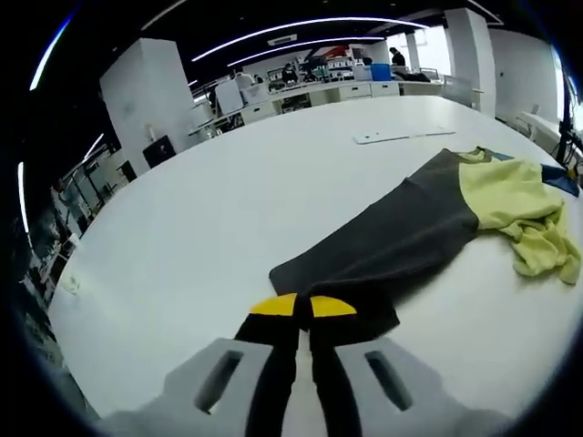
[request] So which is further, the surface at [184, 244] or the surface at [209, 333]?
[reply] The surface at [184, 244]
[request] What depth does the camera see the surface at [230, 145] at? Measure in metres. A rough figure will do.
[reply] 0.65 meters
[request] From this vantage point, how far off is the surface at [192, 239]? Measure in metres. A rough figure will do.
[reply] 0.27 meters
[request] In this picture, how far from the camera is the surface at [145, 127]? Measure in metres. A rough figure will do.
[reply] 1.54 meters
[request] From where this photo was taken, how far away is the surface at [225, 81]? Measure in metres. A rough figure will do.
[reply] 1.66 meters
[request] How far back from the lens is the surface at [281, 208]? Measure in metres. A rough figure will do.
[reply] 0.27 meters
